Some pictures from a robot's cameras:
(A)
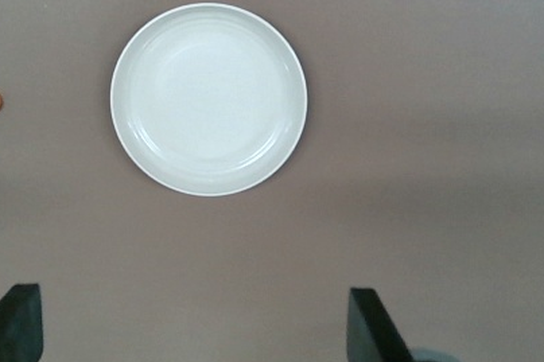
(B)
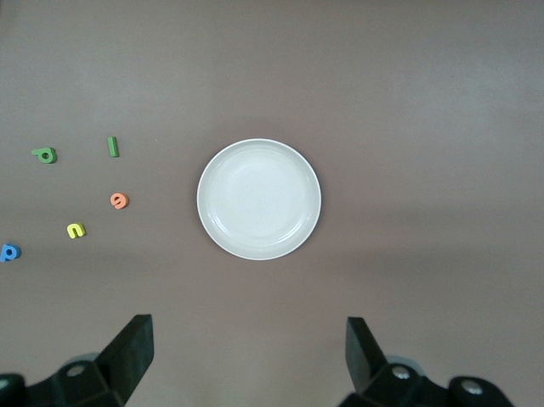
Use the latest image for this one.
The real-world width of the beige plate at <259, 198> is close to 20.0 centimetres.
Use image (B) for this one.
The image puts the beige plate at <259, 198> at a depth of 54.4 centimetres.
